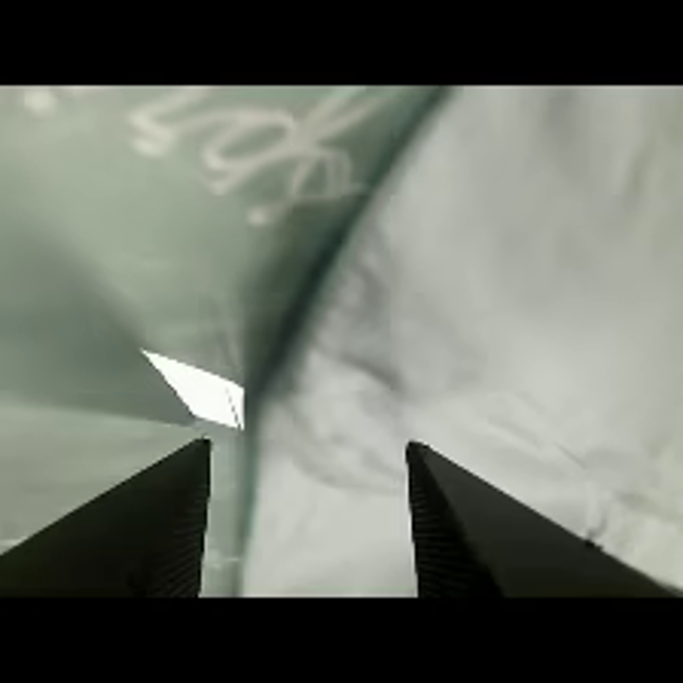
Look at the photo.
### By what amount is the spot at pixel column 117, row 458 deeper than the spot at pixel column 199, row 275? I need it in inches. Roughly is fine. Tell me briefly.
1 in farther.

### By what amount is the spot at pixel column 278, row 550 deeper than the spot at pixel column 25, row 275? I need it in inches. Roughly is fine. Tell me briefly.
4 in farther.

### By what amount is the spot at pixel column 336, row 385 deeper than the spot at pixel column 245, row 324? I need it in inches. Roughly is fine. Tell me briefly.
1 in farther.

### What's the z-distance of the spot at pixel column 239, row 282 from the camera? I need it in inches. Roughly is fine. Tell me briefly.
Maybe 6 in.

